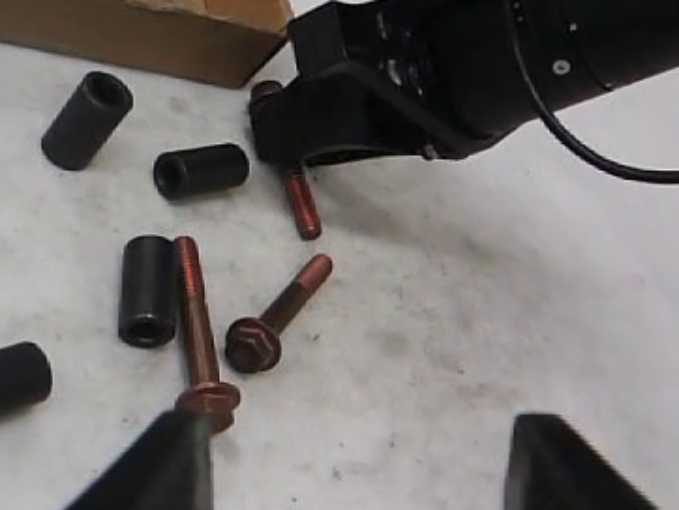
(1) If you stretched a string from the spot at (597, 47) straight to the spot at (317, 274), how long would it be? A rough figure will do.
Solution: 13 centimeters
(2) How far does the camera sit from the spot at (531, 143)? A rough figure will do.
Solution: 56 centimeters
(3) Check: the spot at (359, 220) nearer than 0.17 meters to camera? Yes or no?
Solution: no
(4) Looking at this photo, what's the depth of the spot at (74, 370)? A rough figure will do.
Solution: 28 centimeters
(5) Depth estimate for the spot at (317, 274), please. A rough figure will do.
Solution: 36 centimeters
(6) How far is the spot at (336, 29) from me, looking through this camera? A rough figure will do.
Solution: 29 centimeters
